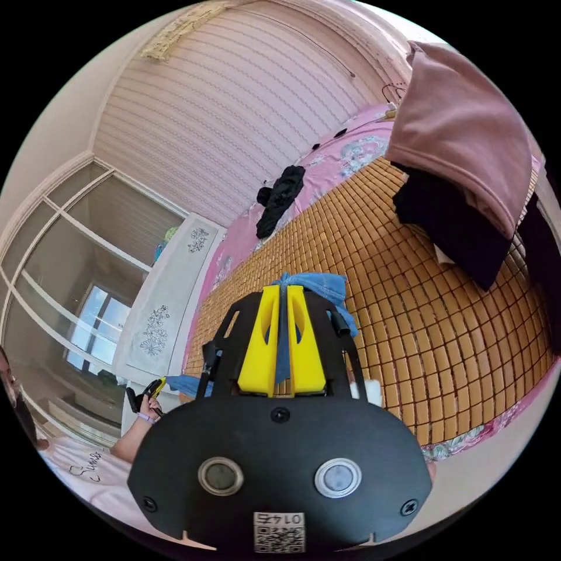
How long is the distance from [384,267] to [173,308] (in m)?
1.448

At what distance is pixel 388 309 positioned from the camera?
0.889 ft

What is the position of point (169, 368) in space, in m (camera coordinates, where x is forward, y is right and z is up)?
(0.979, -0.850, -0.625)

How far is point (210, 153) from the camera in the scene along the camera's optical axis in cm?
120.9

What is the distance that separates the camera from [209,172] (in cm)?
137.1

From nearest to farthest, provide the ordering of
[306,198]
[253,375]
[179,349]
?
1. [253,375]
2. [306,198]
3. [179,349]

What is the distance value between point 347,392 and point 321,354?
0.067 ft

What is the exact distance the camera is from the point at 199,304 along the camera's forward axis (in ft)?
4.265

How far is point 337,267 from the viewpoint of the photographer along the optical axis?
41.8 cm

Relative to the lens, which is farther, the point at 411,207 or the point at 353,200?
the point at 353,200

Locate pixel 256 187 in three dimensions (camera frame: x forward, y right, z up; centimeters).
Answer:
(154.3, -26.4, 104.1)

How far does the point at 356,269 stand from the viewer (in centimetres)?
36.7

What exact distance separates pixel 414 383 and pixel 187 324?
1.452m

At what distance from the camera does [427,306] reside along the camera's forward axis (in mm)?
216

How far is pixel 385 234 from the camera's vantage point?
34.1 cm

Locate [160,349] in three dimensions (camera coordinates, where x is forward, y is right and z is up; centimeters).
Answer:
(99.6, -92.2, -48.2)

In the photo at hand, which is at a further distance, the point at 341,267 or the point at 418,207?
the point at 341,267

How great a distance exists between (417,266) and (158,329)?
1.506 m

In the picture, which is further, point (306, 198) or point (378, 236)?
point (306, 198)

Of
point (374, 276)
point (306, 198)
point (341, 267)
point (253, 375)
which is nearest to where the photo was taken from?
point (253, 375)

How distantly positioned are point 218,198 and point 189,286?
1042 millimetres

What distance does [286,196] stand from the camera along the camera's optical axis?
851 millimetres

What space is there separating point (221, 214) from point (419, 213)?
200.7 centimetres
